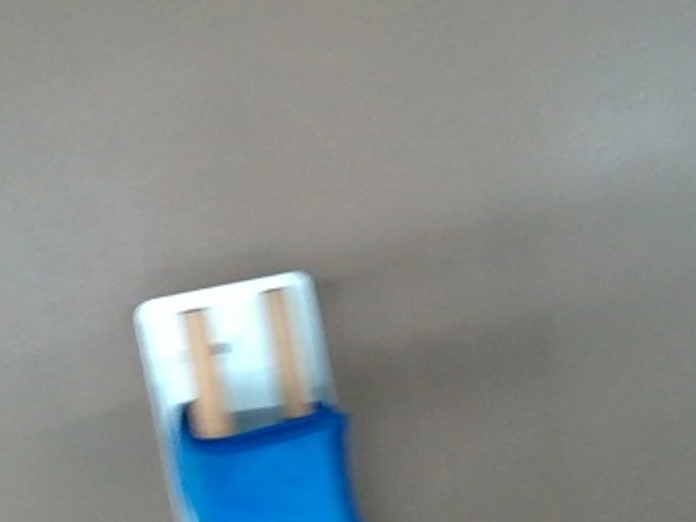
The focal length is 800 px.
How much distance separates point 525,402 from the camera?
0.523m

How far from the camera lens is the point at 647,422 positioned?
1.765ft

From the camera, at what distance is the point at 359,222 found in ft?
1.654

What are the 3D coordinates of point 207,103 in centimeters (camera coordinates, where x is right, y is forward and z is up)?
(-8.6, 48.8, 9.6)

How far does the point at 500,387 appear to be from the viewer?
1.705 ft

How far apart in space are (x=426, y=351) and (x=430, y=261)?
0.189 feet

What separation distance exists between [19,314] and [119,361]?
0.067m

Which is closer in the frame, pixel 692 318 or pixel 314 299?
pixel 314 299

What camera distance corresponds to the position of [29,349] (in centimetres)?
46.6

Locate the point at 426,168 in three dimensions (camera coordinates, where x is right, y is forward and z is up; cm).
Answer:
(4.8, 51.3, 5.7)

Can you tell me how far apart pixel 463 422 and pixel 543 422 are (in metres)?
0.054

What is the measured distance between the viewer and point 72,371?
471 millimetres

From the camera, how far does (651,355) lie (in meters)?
0.539

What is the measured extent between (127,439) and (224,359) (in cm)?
8.4

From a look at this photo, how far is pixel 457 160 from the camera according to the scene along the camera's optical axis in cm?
51.6

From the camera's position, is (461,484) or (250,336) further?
(461,484)

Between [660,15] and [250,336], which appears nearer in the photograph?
[250,336]

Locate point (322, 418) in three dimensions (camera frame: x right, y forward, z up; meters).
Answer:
(-0.013, 0.386, -0.078)

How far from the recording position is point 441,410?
20.18 inches

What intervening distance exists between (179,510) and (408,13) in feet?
1.125

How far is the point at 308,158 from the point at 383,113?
0.183 ft
